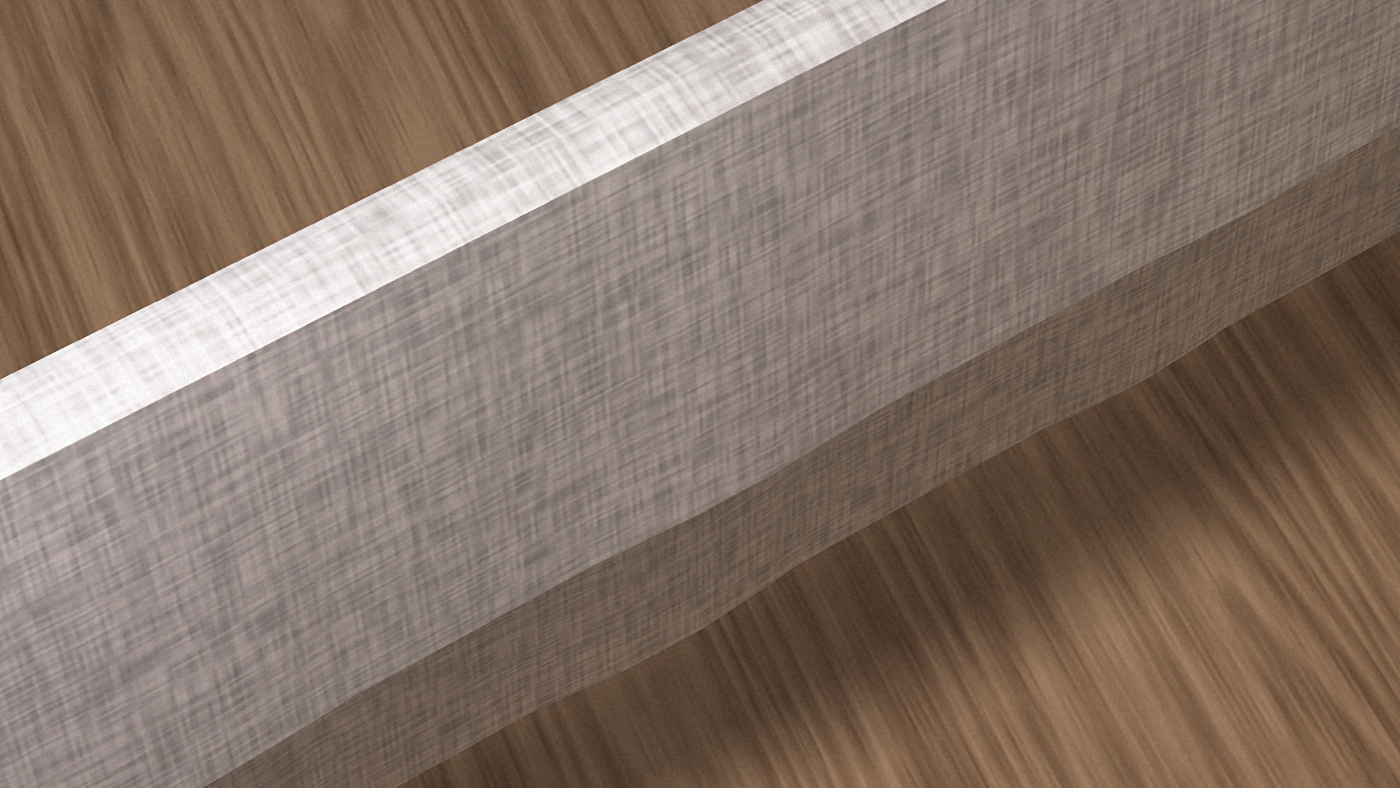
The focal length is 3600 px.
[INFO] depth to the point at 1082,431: 865mm
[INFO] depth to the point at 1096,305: 746mm
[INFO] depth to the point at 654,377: 626mm
